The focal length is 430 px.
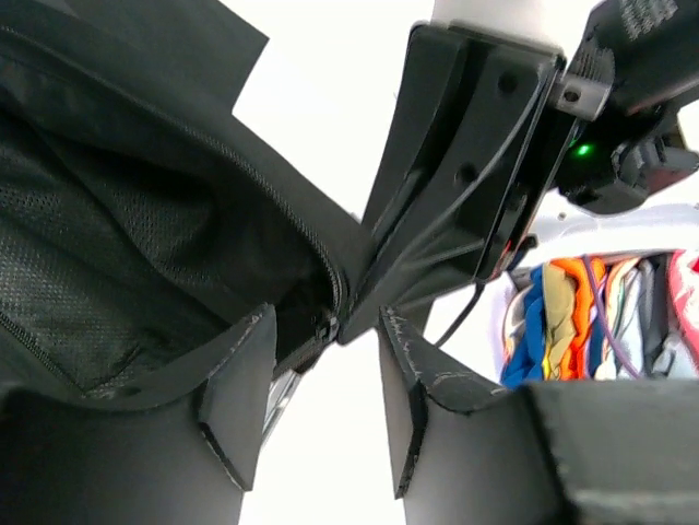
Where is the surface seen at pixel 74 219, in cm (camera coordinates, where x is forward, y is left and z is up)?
(23.7, 14.9, 2.6)

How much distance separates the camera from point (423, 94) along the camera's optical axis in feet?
0.543

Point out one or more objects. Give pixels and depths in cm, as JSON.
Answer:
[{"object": "zipper", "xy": [324, 325], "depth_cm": 16.4}]

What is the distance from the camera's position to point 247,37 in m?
0.412

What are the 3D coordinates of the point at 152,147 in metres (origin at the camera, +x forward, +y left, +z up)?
(0.205, 0.091, 0.057)

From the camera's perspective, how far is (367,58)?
1.917ft

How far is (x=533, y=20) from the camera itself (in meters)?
0.151

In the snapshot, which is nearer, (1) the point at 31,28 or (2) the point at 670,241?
(1) the point at 31,28

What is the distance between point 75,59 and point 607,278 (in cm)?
72.4

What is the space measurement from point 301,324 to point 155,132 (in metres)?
0.112

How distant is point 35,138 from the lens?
225 millimetres

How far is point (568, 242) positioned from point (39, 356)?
0.420m

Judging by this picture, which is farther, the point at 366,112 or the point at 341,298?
the point at 366,112

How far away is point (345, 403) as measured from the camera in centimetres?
39.3

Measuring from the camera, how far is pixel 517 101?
147mm

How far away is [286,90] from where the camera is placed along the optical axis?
1.450 ft

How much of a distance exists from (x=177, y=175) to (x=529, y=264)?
13.84 inches
